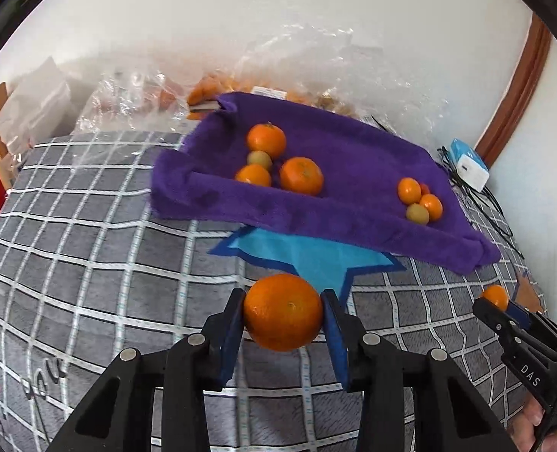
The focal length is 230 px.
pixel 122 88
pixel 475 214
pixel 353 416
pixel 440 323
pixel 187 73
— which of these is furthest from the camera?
pixel 475 214

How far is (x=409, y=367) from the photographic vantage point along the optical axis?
0.060 m

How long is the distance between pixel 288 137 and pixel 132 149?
19.7cm

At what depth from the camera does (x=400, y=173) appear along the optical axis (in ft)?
1.011

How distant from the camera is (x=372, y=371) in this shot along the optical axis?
5.9cm

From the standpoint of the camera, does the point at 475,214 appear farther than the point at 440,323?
Yes

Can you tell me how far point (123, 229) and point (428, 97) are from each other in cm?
50.1

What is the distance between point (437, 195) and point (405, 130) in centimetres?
19.8

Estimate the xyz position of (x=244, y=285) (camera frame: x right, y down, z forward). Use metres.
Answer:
(-0.023, 0.041, 0.157)

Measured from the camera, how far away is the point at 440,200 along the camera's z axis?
0.269 metres

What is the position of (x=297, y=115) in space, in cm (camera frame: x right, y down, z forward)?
(2.7, -15.9, 30.7)

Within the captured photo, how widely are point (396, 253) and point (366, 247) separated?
0.035 meters

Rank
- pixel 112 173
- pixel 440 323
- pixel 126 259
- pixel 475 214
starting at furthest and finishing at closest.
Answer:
pixel 475 214 > pixel 112 173 > pixel 440 323 > pixel 126 259

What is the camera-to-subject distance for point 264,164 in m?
0.220

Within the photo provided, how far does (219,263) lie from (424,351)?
18.3 cm

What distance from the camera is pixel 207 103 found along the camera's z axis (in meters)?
0.344

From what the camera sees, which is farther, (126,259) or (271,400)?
(126,259)

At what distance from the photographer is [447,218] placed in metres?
0.250

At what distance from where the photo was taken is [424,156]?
0.322 m

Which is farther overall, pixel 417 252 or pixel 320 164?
pixel 320 164

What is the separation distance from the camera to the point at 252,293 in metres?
0.105

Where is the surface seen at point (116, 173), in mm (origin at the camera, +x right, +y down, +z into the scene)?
(-171, -57, 199)
